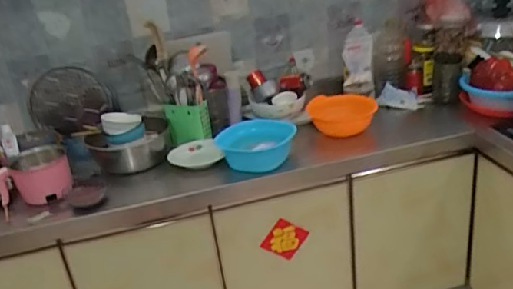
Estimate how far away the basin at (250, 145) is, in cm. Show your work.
Edge pixels: (213, 140), (292, 140)
Actual size ≈ 25.3 cm
Size in pixels = 292 − 213 = 79 px
Focal length ≈ 500 px
Distance from the camera = focal length × actual size ÷ size in pixels = 500 × 25.3 ÷ 79 = 160.1 cm
